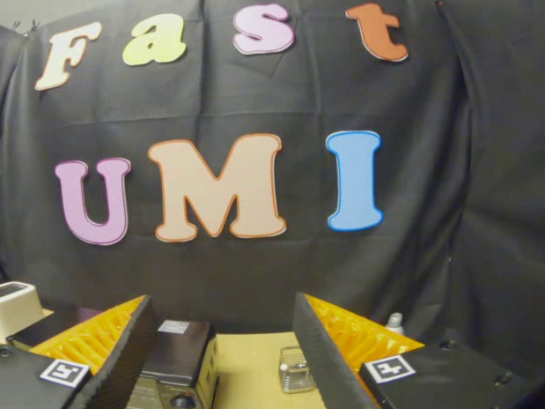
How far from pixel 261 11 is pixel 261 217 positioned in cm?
74.4

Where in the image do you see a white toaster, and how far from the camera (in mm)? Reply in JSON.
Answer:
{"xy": [5, 308], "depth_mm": 465}

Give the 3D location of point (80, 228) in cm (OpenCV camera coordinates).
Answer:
(-60.4, 10.1, 77.1)

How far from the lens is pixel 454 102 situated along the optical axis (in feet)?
2.477

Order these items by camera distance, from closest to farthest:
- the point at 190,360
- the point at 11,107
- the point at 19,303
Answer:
1. the point at 190,360
2. the point at 19,303
3. the point at 11,107

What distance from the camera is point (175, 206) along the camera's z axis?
753 mm

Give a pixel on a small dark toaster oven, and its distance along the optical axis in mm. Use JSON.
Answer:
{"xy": [179, 376], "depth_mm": 324}

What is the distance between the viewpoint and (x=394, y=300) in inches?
32.02

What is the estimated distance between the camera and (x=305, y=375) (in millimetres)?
465

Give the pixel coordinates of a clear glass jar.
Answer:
[295,370]

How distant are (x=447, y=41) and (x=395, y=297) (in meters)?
1.026

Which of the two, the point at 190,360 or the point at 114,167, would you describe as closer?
the point at 190,360

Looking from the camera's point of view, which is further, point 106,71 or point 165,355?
point 106,71

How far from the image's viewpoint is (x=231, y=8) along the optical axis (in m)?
0.731

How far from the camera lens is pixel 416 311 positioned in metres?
0.842

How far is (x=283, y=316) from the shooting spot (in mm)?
791

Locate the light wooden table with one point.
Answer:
[258, 403]

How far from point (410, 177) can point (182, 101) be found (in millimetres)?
697

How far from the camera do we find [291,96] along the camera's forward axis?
2.440 ft

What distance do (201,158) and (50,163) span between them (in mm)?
558

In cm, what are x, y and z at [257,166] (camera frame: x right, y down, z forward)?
(-3.8, -11.4, 74.7)
